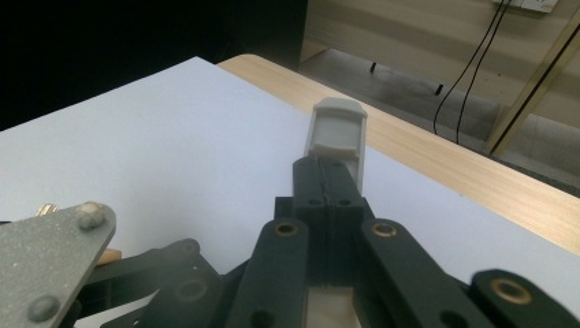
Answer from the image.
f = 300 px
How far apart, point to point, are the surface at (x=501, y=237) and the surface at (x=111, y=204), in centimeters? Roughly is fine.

32cm.

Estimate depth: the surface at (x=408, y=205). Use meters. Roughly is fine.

0.26m.

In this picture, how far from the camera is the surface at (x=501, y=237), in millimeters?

237mm.

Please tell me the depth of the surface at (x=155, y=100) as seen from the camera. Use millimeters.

362mm.

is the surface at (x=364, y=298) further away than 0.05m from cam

Yep.

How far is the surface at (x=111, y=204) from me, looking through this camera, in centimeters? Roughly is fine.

25cm.

